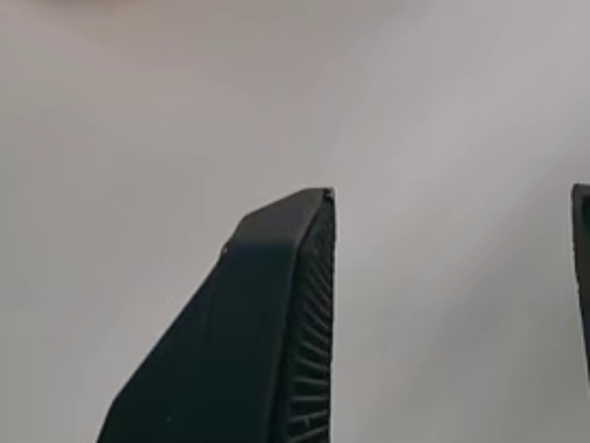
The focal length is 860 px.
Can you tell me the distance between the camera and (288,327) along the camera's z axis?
0.229 ft

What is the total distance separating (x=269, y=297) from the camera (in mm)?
71

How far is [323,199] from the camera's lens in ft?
0.31

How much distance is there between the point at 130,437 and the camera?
0.06m
